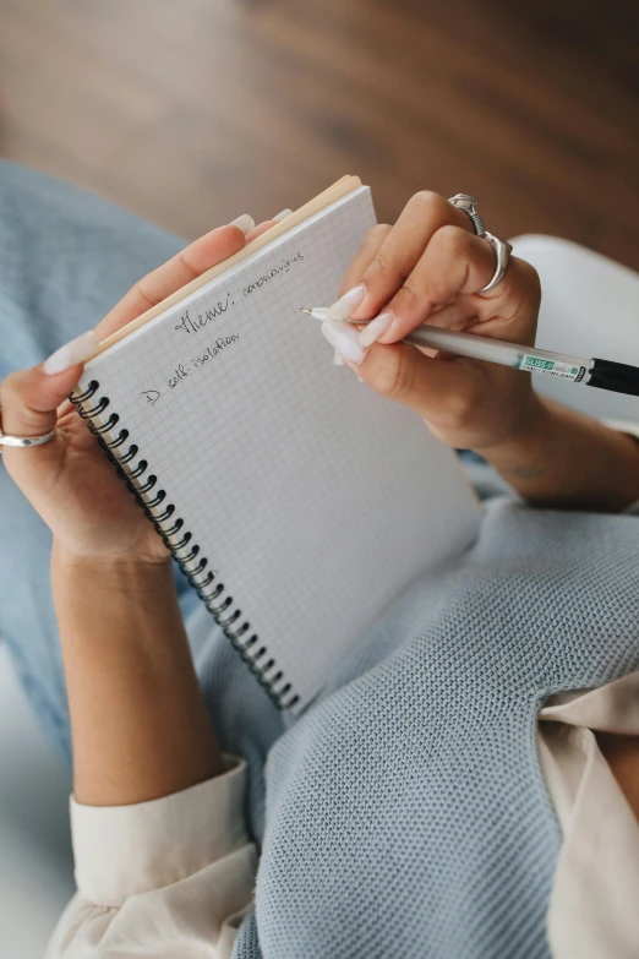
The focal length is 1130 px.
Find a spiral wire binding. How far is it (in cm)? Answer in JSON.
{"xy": [181, 544], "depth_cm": 49.6}
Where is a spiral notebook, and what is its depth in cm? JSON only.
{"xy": [277, 453], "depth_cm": 51.5}
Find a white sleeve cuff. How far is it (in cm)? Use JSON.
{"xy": [158, 838], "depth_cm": 52.4}
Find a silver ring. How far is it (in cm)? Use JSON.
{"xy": [498, 259], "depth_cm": 48.7}
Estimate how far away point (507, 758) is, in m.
0.45
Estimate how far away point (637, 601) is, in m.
0.49
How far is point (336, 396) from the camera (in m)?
0.53
